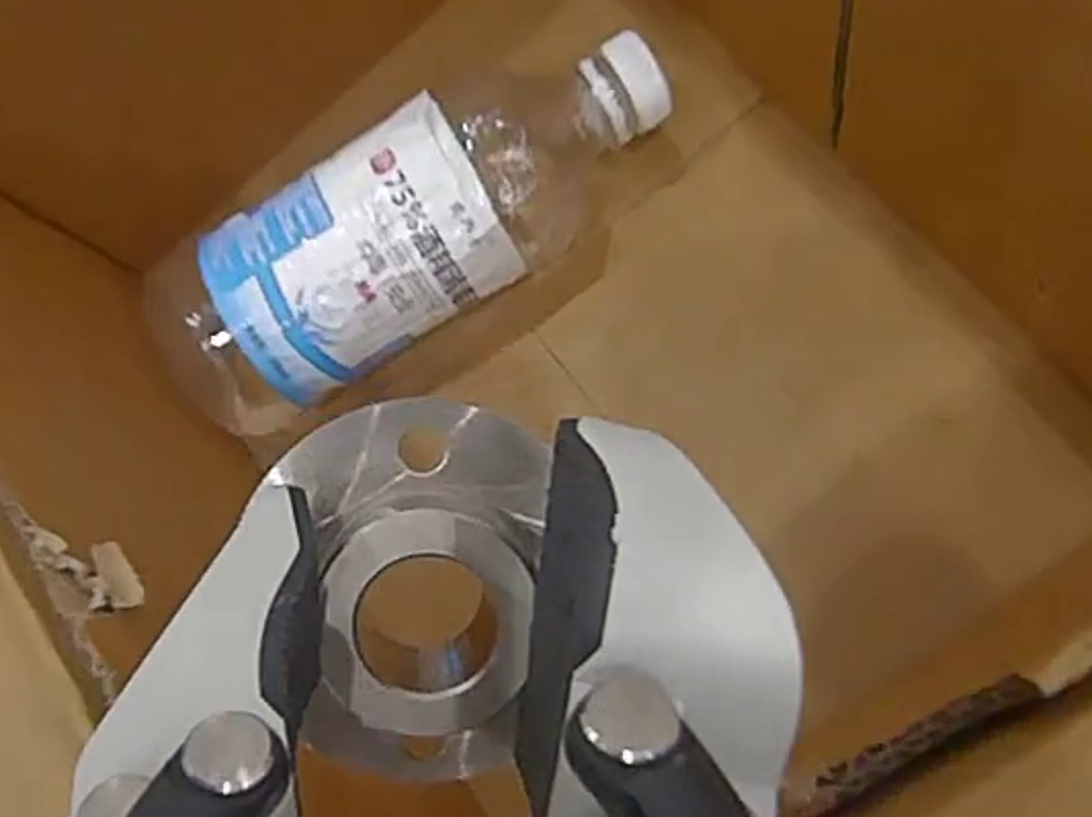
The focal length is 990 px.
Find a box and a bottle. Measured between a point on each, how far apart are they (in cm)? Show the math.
Box: pixel (1037, 256), depth ≈ 25.4 cm
Bottle: pixel (464, 189), depth ≈ 29.3 cm
Gap across the image ≈ 15.5 cm
Depth gap = 29.3 - 25.4 = 3.9 cm
Straight-line distance = √(gap across the image² + depth gap²) = √(15.5² + 3.9²) = 16.0 cm
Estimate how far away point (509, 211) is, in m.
0.297
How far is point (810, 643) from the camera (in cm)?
29.5
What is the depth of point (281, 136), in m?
0.379
